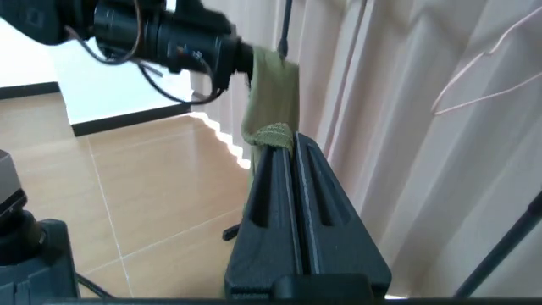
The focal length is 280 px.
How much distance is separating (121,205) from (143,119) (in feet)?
2.820

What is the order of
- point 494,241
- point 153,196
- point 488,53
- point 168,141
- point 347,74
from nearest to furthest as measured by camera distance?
1. point 488,53
2. point 494,241
3. point 347,74
4. point 153,196
5. point 168,141

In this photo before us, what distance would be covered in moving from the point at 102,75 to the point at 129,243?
1.189m

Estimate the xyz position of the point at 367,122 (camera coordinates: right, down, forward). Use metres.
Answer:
(0.310, -0.097, 0.868)

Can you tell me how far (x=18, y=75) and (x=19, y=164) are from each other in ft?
3.385

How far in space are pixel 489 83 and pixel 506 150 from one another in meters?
0.159

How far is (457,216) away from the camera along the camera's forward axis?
2.506ft

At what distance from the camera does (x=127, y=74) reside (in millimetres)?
1870

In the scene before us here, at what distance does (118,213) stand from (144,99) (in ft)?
3.377

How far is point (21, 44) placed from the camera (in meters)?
2.030

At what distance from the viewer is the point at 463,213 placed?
0.748 metres

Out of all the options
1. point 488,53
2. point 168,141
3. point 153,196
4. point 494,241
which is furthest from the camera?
point 168,141

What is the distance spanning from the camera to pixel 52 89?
227.0 cm

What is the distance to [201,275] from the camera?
3.472 ft

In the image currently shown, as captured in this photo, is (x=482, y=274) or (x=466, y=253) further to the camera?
(x=466, y=253)

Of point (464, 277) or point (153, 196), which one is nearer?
point (464, 277)

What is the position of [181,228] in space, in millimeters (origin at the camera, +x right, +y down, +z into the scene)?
(-395, 338, 1237)

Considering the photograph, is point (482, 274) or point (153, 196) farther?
point (153, 196)

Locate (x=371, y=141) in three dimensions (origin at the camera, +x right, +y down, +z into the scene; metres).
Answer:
(0.334, -0.037, 0.902)

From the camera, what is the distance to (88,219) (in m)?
1.252

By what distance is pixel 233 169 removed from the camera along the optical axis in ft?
5.164

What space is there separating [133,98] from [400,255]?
1919 mm

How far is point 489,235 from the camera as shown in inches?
28.06
